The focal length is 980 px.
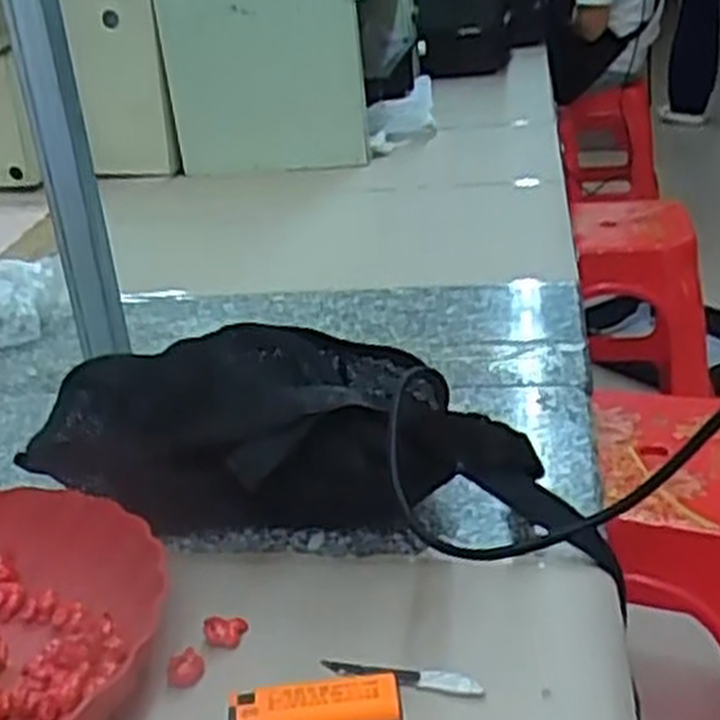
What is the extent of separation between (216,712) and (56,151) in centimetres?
43.8

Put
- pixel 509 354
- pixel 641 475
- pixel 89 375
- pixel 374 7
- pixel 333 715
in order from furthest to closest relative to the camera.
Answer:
pixel 374 7 > pixel 641 475 > pixel 509 354 > pixel 89 375 > pixel 333 715

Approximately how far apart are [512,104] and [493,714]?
5.260 ft

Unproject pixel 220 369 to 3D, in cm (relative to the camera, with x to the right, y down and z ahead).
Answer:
(-8.1, 0.5, 57.0)

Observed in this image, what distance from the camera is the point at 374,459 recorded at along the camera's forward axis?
0.540m

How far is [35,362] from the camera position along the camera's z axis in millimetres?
948

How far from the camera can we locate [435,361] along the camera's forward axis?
84.7cm

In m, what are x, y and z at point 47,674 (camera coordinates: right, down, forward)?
(-0.158, 0.159, 0.486)

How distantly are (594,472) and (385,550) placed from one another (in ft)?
0.505

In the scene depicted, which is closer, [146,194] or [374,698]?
[374,698]

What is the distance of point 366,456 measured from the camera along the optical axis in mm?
539

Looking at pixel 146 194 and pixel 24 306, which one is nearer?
pixel 24 306

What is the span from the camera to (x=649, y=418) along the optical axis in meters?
1.221

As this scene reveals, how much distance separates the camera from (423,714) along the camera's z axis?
1.505ft

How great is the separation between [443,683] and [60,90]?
0.499m

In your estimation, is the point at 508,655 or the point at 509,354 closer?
the point at 508,655

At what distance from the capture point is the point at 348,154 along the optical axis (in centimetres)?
208.6

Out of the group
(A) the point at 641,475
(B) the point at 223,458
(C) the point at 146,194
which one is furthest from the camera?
(C) the point at 146,194

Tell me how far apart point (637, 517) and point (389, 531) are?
505 millimetres

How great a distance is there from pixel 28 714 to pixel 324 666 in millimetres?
148

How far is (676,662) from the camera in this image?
1.381 metres

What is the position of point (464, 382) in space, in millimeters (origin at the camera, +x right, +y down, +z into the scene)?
(83, 18, 790)

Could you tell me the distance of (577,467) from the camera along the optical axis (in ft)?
2.127
